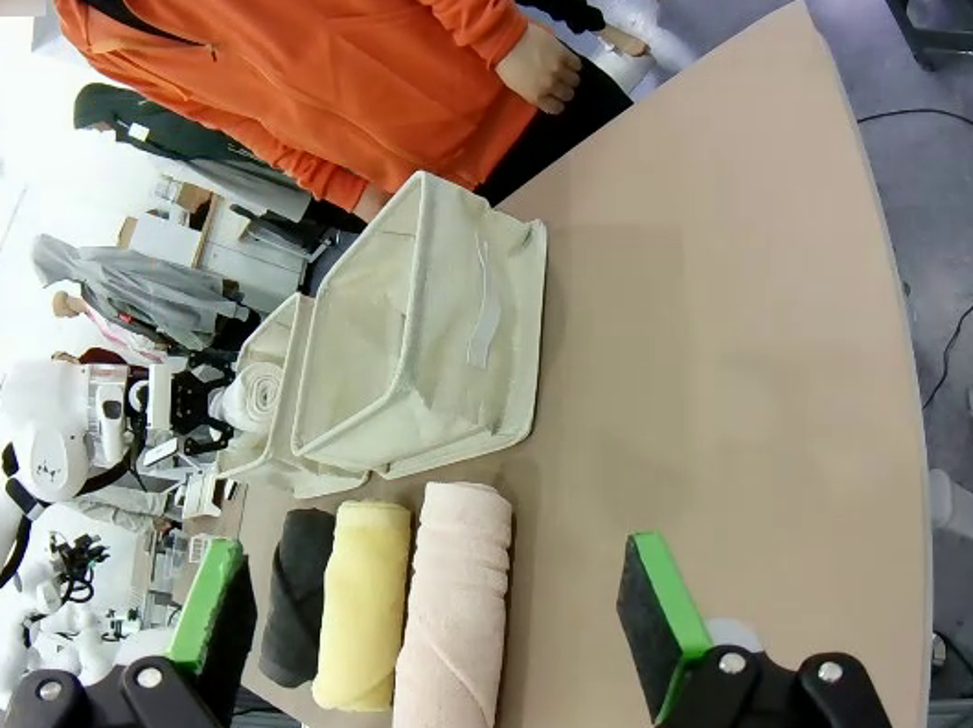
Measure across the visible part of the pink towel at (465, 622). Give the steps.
Actual size ~ 7.5 cm
Opposite edges: (409, 615), (505, 628)
Size in pixels = sqrt((505 - 409)**2 + (628 - 615)**2) = 97 px
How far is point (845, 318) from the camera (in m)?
0.328
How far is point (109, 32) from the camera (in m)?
0.651
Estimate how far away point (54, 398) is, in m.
0.724
